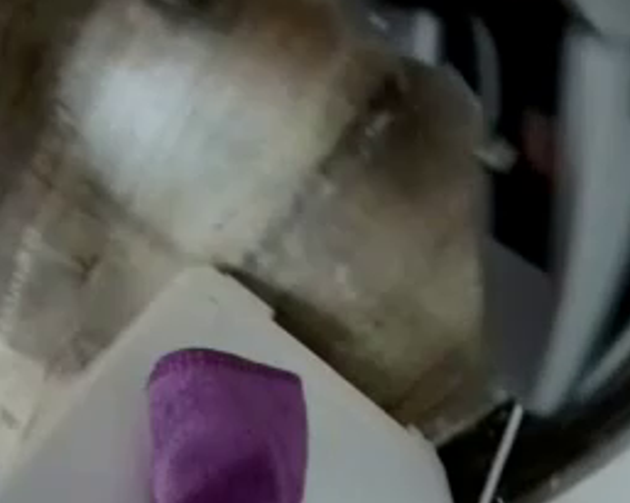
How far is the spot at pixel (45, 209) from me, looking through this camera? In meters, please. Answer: roughly 0.262 m
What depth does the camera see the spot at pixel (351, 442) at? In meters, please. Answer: roughly 0.219 m
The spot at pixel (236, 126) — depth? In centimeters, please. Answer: roughly 24.9 cm
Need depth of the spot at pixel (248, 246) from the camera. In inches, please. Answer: roughly 10.7 in
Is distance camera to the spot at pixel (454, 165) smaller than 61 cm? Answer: yes
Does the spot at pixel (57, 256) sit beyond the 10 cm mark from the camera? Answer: yes
